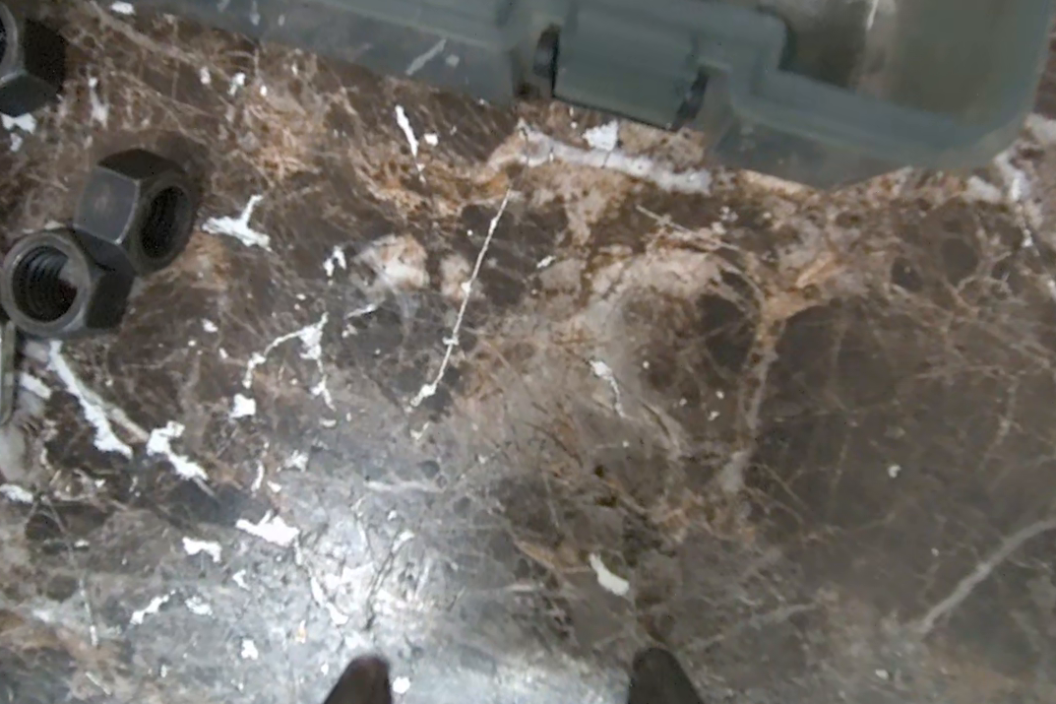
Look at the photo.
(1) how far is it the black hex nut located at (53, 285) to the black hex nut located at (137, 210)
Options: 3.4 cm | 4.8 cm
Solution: 3.4 cm
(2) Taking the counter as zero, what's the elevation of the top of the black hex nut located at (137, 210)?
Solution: 2.1 cm
